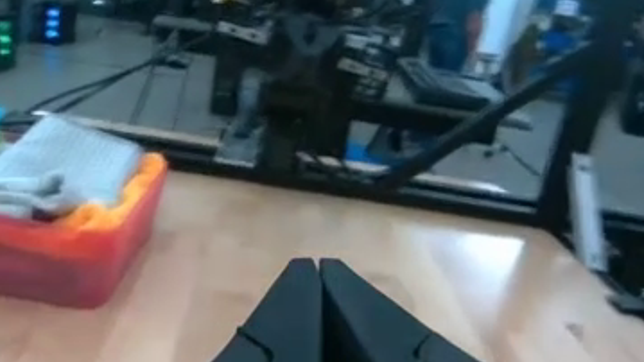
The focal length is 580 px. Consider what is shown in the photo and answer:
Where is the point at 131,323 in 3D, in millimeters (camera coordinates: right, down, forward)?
(-138, 103, 406)

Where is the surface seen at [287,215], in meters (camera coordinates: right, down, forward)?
(-0.040, 0.040, 0.661)

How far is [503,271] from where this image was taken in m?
0.626

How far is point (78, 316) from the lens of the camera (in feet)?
1.319

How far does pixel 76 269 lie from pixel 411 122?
893 millimetres

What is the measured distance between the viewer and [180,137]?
0.856 meters

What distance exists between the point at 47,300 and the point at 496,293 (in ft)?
1.327

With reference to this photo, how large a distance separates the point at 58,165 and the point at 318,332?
0.471 meters

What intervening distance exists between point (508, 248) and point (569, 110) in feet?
0.622

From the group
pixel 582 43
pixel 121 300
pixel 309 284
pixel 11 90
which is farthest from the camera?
pixel 11 90

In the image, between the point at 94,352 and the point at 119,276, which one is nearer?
the point at 94,352

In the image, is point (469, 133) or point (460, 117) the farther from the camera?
point (460, 117)

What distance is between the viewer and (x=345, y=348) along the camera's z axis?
0.267 feet

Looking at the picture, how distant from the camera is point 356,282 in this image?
3.72 inches

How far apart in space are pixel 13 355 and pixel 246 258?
0.233 meters

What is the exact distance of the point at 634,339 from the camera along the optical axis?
21.17 inches

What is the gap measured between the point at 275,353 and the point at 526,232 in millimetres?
742

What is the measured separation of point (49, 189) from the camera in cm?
39.3

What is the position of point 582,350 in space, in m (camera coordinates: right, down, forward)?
(0.214, 0.141, 0.501)

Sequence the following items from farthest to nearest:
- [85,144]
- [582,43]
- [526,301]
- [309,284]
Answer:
[582,43], [526,301], [85,144], [309,284]

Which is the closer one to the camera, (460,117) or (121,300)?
(121,300)

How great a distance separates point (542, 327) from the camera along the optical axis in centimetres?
52.6

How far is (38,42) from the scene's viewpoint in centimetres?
471.9
